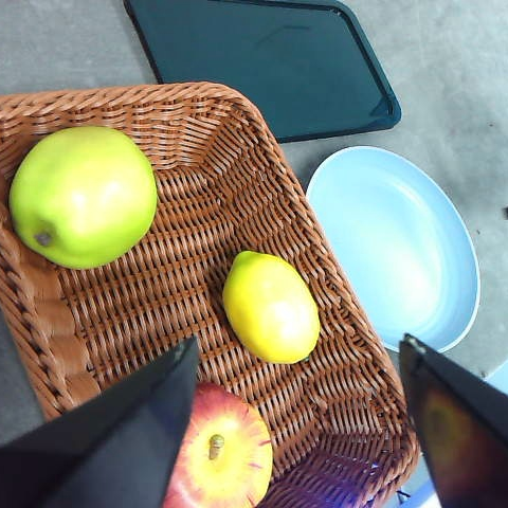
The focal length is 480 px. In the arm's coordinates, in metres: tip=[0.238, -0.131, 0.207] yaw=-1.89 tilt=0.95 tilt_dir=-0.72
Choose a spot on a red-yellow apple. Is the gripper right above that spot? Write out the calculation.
Red-yellow apple: at (219, 459)
Spot straight below the gripper: (140, 439)
Gap right in the image ≈ 0.023 m
Gap up in the image ≈ -0.017 m
Image right, in the arm's axes = (cos(yaw), sin(yaw)) = (cos(-1.89), sin(-1.89)) = (-0.314, -0.949)
Image up, in the arm's axes = (-sin(yaw), cos(yaw)) = (0.949, -0.314)
Move = gap right × image right + gap up × image up = 0.023 × (-0.314, -0.949) + (-0.017) × (0.949, -0.314) = (-0.023, -0.016) m
New position = tip + move = (0.238, -0.131) + (-0.023, -0.016) = (0.215, -0.147) m
Distance to move = √((-0.023)² + (-0.016)²) = 0.028 m
Lined up (within 0.02 m)? 0.028 ≥ 0.02, so no
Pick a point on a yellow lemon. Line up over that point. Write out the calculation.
Yellow lemon: at (271, 306)
Spot straight below the gripper: (140, 439)
Gap right in the image ≈ 0.054 m
Gap up in the image ≈ 0.072 m
Image right, in the arm's axes = (cos(yaw), sin(yaw)) = (cos(-1.89), sin(-1.89)) = (-0.314, -0.949)
Image up, in the arm's axes = (-sin(yaw), cos(yaw)) = (0.949, -0.314)
Move = gap right × image right + gap up × image up = 0.054 × (-0.314, -0.949) + 0.072 × (0.949, -0.314) = (0.051, -0.074) m
New position = tip + move = (0.238, -0.131) + (0.051, -0.074) = (0.289, -0.205) m
Distance to move = √(0.051² + (-0.074)²) = 0.090 m
Lined up before the move (within 0.02 m)? 0.090 ≥ 0.02, so no
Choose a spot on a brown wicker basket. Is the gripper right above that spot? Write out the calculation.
Brown wicker basket: at (217, 201)
Spot straight below the gripper: (140, 439)
Gap right in the image ≈ 0.030 m
Gap up in the image ≈ 0.172 m
Image right, in the arm's axes = (cos(yaw), sin(yaw)) = (cos(-1.89), sin(-1.89)) = (-0.314, -0.949)
Image up, in the arm's axes = (-sin(yaw), cos(yaw)) = (0.949, -0.314)
Move = gap right × image right + gap up × image up = 0.030 × (-0.314, -0.949) + 0.172 × (0.949, -0.314) = (0.154, -0.082) m
New position = tip + move = (0.238, -0.131) + (0.154, -0.082) = (0.392, -0.213) m
Distance to move = √(0.154² + (-0.082)²) = 0.174 m
Lined up (within 0.02 m)? 0.174 ≥ 0.02, so no
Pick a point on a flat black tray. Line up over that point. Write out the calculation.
Flat black tray: at (259, 64)
Spot straight below the gripper: (140, 439)
Gap right in the image ≈ 0.061 m
Gap up in the image ≈ 0.341 m
Image right, in the arm's axes = (cos(yaw), sin(yaw)) = (cos(-1.89), sin(-1.89)) = (-0.314, -0.949)
Image up, in the arm's axes = (-sin(yaw), cos(yaw)) = (0.949, -0.314)
Move = gap right × image right + gap up × image up = 0.061 × (-0.314, -0.949) + 0.341 × (0.949, -0.314) = (0.304, -0.165) m
New position = tip + move = (0.238, -0.131) + (0.304, -0.165) = (0.542, -0.296) m
Distance to move = √(0.304² + (-0.165)²) = 0.346 m
Lined up before the move (within 0.02 m)? 0.346 ≥ 0.02, so no
